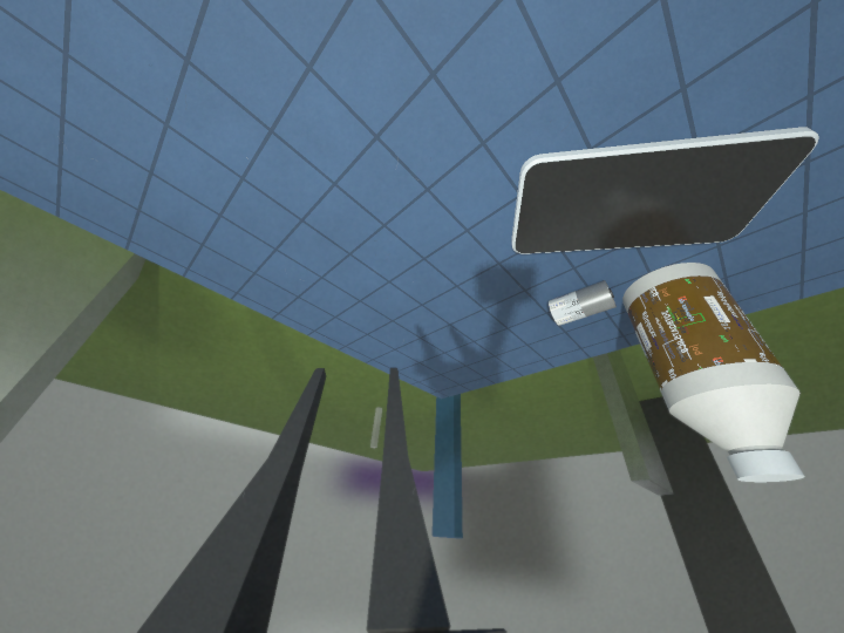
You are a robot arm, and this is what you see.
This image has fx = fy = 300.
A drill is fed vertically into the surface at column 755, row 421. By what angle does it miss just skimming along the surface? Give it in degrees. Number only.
36

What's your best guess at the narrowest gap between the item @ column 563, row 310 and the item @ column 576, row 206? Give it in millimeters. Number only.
36

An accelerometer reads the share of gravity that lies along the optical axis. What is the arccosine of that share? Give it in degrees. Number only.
54

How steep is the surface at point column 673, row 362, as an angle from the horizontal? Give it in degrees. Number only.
90

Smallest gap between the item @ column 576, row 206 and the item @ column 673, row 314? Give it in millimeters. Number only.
26

